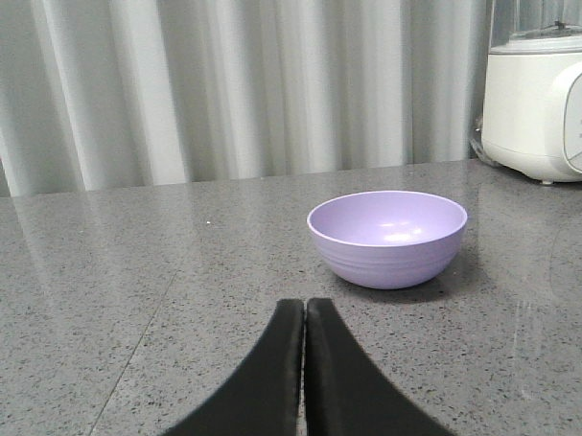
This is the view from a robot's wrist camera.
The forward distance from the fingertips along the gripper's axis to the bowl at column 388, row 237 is 0.32 m.
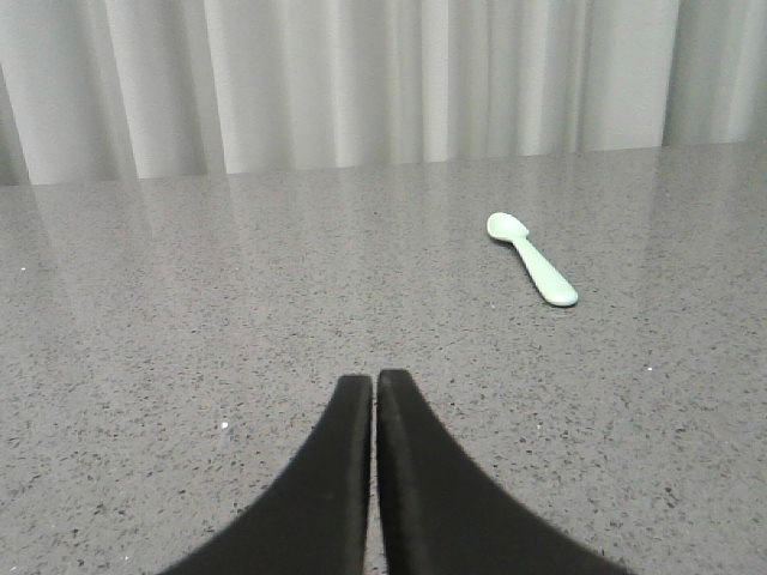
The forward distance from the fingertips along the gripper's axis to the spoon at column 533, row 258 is 0.32 m.
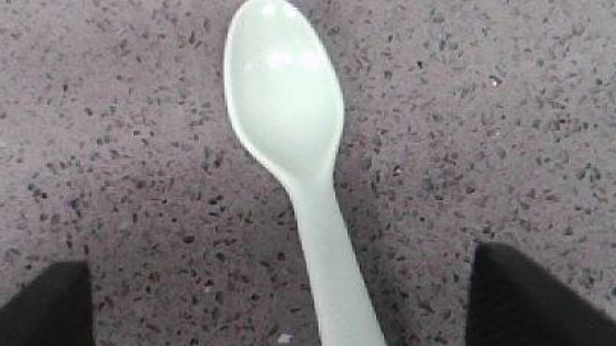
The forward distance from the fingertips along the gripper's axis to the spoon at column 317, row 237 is 0.09 m.
